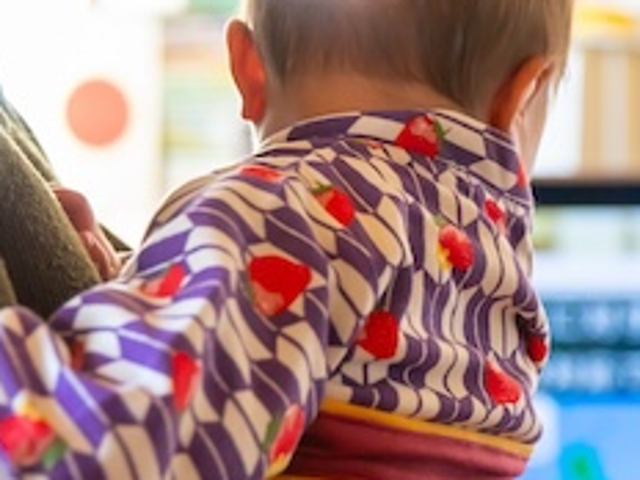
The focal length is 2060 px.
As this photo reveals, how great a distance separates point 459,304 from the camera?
0.90 metres

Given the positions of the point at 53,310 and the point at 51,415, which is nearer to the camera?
the point at 51,415

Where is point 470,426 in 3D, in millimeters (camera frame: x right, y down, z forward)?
(65, 81, 891)

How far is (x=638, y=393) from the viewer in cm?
215

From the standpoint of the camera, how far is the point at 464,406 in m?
0.88

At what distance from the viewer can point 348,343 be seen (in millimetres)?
826

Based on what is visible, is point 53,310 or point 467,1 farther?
point 467,1

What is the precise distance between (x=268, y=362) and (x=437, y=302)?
0.16 m

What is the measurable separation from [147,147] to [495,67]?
86.7 inches

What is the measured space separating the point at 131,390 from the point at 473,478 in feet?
0.90

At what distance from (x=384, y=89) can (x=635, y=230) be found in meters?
1.22

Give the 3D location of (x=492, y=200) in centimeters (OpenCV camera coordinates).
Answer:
(8, -2, 94)

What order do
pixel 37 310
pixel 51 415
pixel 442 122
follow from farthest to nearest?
1. pixel 442 122
2. pixel 37 310
3. pixel 51 415

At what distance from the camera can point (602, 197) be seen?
7.10 feet

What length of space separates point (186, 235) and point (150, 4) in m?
2.60

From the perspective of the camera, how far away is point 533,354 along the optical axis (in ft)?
3.21

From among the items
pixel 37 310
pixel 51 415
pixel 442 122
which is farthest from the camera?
pixel 442 122

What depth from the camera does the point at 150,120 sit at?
319 cm

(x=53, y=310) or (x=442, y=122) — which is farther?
(x=442, y=122)

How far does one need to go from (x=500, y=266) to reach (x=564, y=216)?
126cm

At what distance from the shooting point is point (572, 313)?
7.11ft

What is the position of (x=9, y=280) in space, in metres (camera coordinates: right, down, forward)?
(-0.11, 0.01, 0.73)

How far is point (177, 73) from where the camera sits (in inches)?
141
